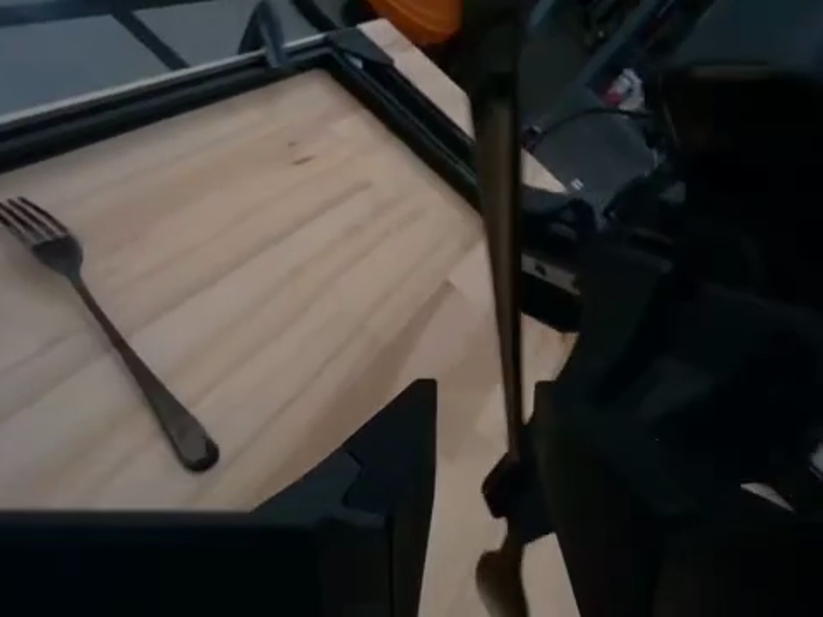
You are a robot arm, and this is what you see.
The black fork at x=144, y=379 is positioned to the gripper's left.
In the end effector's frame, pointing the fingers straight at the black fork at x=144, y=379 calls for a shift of 0.18 m to the left and 0.09 m down.
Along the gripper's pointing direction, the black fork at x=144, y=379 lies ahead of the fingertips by 0.19 m.
